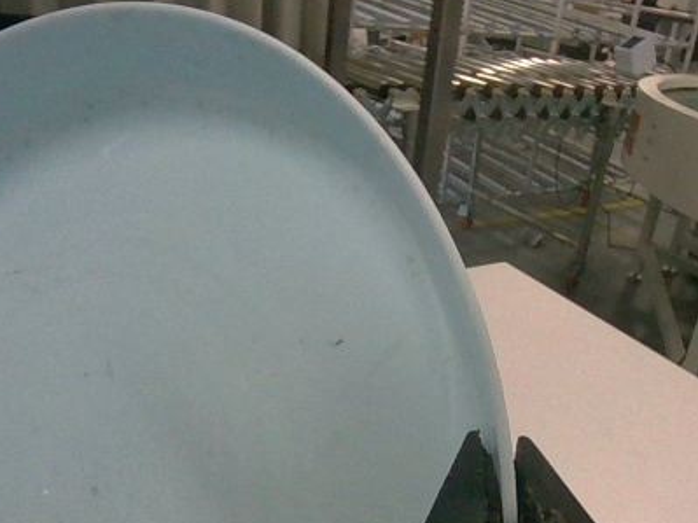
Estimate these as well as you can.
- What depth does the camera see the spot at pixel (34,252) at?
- Depth: 6.1 inches.
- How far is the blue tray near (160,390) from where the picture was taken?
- About 5.4 inches from the camera.
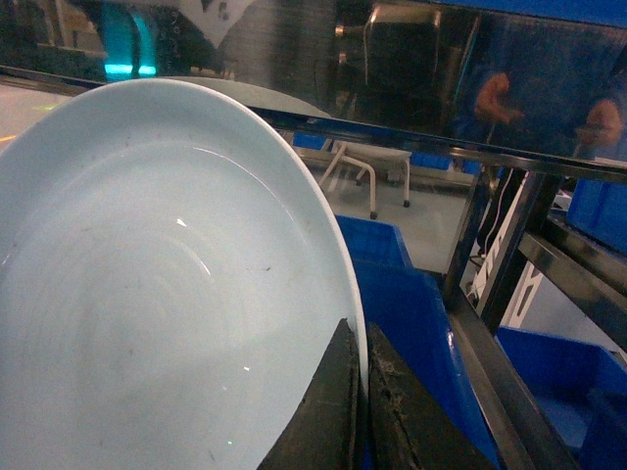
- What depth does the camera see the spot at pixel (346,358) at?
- Depth: 3.2 inches.
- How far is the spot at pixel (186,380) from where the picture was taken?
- About 4.8 inches from the camera.
